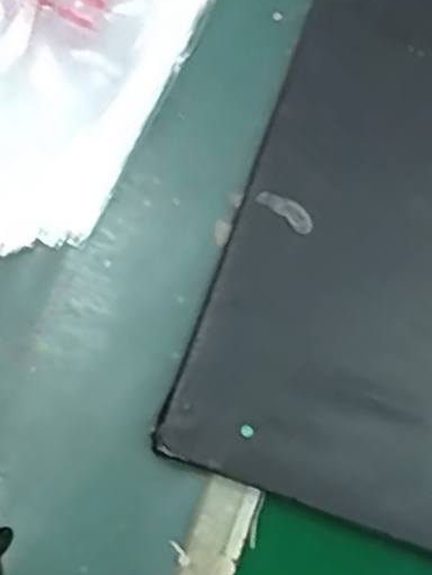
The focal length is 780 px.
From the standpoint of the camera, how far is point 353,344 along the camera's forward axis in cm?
60.5

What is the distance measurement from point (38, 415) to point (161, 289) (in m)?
0.141

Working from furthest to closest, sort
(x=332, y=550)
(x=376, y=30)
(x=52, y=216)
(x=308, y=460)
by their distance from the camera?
(x=332, y=550)
(x=376, y=30)
(x=52, y=216)
(x=308, y=460)

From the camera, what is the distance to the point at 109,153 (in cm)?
65.3

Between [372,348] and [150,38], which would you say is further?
[150,38]

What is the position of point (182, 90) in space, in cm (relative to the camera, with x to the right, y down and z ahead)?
(-3.1, -17.1, 70.1)

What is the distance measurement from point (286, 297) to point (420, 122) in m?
0.199

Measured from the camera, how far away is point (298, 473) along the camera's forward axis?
0.568 metres

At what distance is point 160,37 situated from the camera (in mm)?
692

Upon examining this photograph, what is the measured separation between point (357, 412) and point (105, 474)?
7.72 inches

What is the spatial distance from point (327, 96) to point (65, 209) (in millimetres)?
244

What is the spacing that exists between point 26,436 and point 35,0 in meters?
0.377

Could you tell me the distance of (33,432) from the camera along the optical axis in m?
0.587

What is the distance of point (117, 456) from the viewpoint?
0.590 metres

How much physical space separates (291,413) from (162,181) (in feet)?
0.730

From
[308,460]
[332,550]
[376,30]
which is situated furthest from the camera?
[332,550]

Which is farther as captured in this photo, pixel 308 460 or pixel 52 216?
pixel 52 216

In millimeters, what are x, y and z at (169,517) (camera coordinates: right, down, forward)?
(-36, 174, 578)

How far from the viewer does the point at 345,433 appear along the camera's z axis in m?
0.581

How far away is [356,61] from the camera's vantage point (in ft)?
2.304

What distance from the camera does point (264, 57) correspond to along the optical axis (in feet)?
2.325

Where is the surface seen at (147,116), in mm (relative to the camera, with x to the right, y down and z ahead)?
(-59, -144, 674)

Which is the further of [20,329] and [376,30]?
[376,30]
